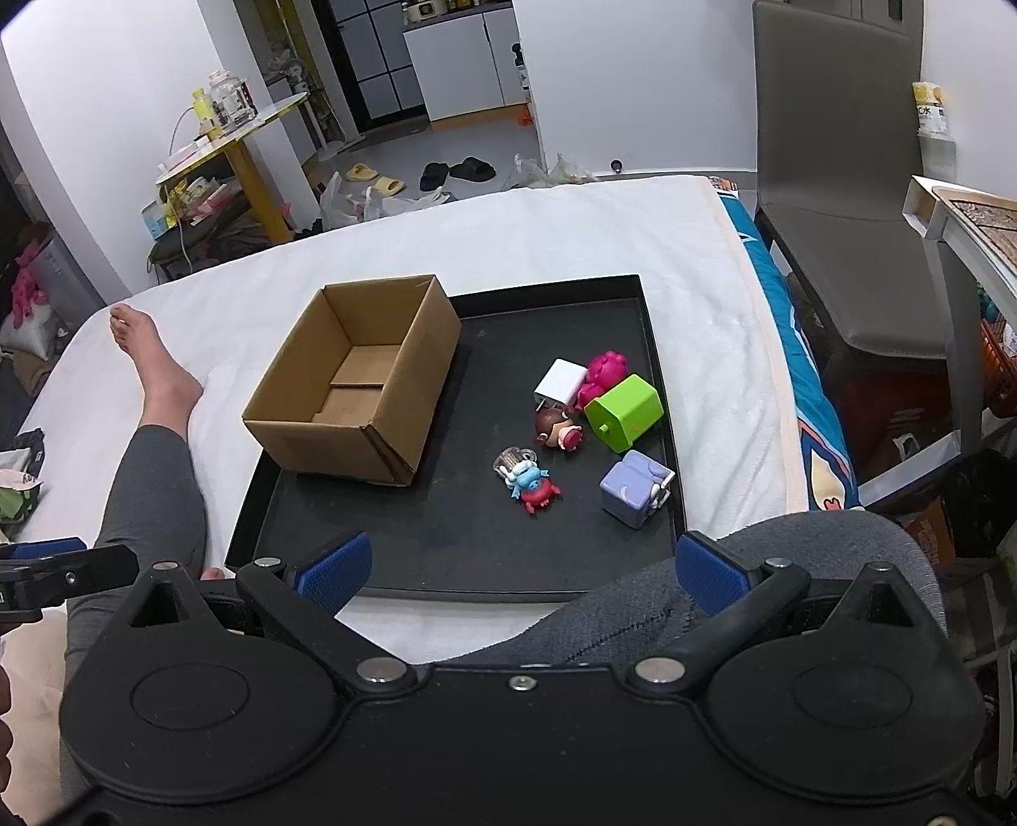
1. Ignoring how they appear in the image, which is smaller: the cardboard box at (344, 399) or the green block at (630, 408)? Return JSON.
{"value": "green block"}
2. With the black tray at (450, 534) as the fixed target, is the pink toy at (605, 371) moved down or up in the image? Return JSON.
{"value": "down"}
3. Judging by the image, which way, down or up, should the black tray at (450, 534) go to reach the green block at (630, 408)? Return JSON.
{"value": "up"}
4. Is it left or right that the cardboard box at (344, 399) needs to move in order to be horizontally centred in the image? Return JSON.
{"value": "right"}
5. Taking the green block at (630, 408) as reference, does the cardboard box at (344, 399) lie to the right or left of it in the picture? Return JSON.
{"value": "left"}
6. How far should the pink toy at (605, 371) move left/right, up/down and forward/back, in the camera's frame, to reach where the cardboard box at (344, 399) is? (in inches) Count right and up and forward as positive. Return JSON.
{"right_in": -10.7, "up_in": -0.8, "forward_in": 3.1}
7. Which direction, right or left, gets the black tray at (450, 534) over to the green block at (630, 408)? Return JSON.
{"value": "right"}
